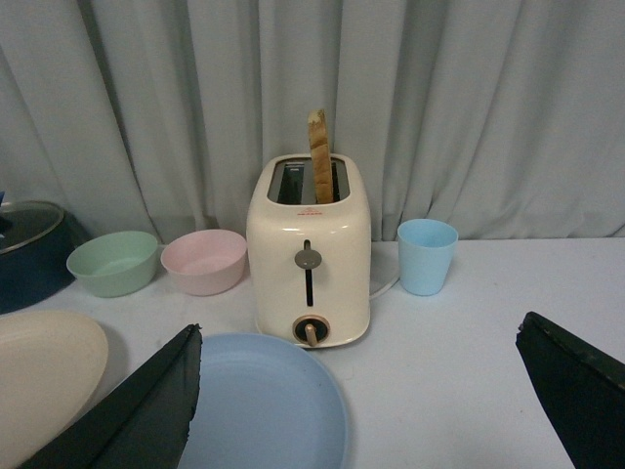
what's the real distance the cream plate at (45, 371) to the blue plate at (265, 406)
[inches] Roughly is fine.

10 inches

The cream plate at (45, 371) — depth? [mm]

414 millimetres

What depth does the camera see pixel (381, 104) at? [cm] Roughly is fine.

48 centimetres

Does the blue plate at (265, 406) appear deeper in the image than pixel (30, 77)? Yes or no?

no

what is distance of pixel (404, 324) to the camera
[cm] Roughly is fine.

47 centimetres

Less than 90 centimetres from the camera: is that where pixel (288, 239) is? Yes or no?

yes

